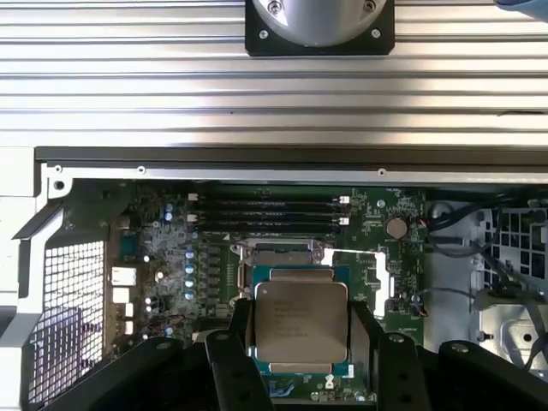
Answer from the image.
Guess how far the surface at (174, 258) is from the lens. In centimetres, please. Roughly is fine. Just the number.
34

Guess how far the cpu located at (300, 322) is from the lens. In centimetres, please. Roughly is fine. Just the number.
16

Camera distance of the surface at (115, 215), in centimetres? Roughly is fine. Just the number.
29

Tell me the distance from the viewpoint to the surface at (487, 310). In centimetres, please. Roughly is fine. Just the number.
25

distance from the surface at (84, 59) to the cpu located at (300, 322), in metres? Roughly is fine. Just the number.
0.38

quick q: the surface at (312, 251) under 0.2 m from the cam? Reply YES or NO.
NO

